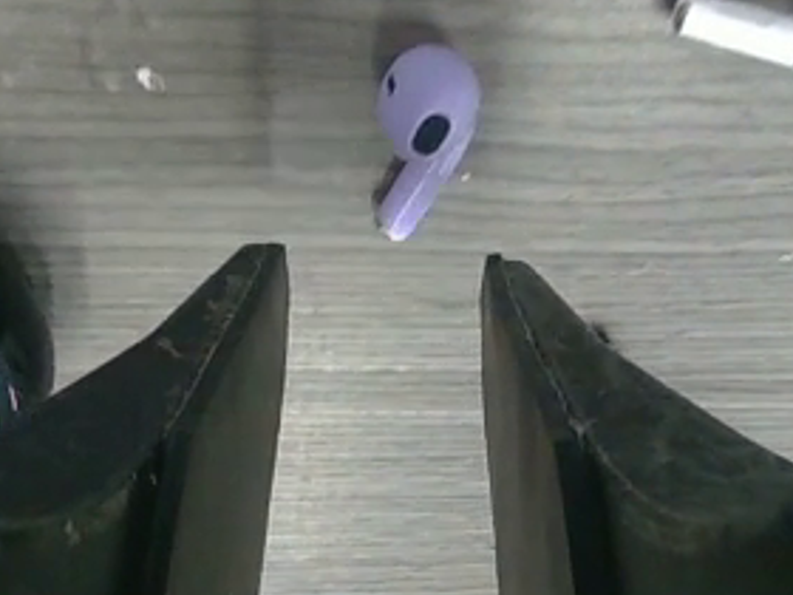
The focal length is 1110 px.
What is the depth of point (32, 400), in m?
0.158
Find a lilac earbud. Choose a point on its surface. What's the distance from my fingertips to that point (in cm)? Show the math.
Where the fingertips would meet: pixel (377, 269), depth ≈ 14.9 cm
Lilac earbud: pixel (429, 103), depth ≈ 15.0 cm
Ahead = object depth − fingertip depth = 15.0 − 14.9 = 0.1 cm
Right of the fingertips ≈ 0.7 cm
Down from the fingertips ≈ -2.2 cm
Straight-line distance = √(ahead² + right² + down²) = √(0.1² + 0.7² + (-2.2)²) = 2.3 cm
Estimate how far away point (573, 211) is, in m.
0.172
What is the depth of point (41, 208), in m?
0.160
